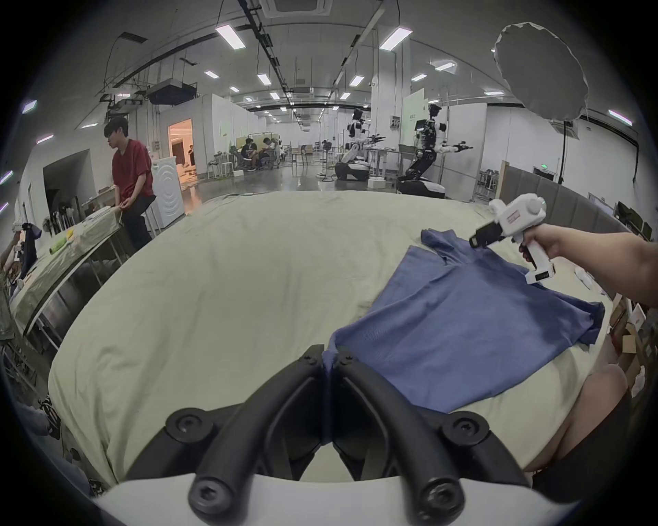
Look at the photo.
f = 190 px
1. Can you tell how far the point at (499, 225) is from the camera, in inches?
13.7 in or so.
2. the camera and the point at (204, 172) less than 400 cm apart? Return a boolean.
false
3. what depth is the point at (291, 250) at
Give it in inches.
Roughly 17.2 in.
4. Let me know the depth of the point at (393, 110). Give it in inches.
Roughly 178.1 in from the viewpoint.
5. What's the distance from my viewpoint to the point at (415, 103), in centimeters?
Roughly 274.1 cm from the viewpoint.
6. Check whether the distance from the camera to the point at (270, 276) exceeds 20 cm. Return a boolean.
true
